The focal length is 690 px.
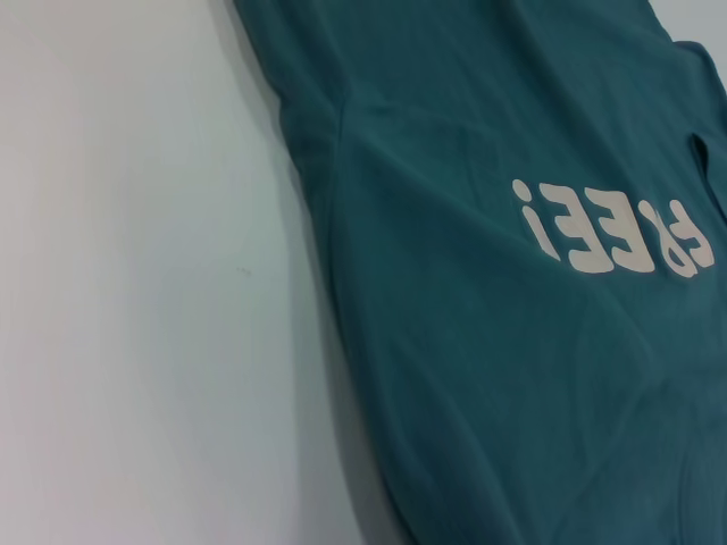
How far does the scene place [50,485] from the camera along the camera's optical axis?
0.166 metres

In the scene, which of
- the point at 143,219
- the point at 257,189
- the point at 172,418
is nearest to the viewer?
the point at 172,418

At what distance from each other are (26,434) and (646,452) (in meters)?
0.231

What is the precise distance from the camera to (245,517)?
18.8cm

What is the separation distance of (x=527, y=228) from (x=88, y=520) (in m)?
0.235

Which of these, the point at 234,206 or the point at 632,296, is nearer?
the point at 234,206

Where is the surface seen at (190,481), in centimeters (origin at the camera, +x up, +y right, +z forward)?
(-5.4, -4.4, 18.4)

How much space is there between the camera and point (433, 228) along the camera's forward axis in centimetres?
26.5

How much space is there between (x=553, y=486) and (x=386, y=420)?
7.0 centimetres

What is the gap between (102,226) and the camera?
21.0 centimetres

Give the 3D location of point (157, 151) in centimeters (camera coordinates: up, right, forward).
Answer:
(4.3, -6.7, 23.6)

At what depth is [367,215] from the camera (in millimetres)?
257

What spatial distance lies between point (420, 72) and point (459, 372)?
6.89 inches

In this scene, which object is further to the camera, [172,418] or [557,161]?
[557,161]

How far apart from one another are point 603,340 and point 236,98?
0.582ft

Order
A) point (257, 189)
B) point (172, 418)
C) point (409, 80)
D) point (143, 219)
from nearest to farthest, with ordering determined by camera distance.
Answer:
point (172, 418)
point (143, 219)
point (257, 189)
point (409, 80)

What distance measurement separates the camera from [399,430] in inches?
8.52

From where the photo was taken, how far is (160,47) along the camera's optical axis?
0.263 meters

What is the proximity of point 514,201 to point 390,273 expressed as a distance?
0.116 metres

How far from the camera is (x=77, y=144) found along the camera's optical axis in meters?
0.220

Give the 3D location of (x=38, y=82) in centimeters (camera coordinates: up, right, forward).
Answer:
(6.3, -10.2, 22.4)

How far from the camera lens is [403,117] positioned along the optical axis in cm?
31.9
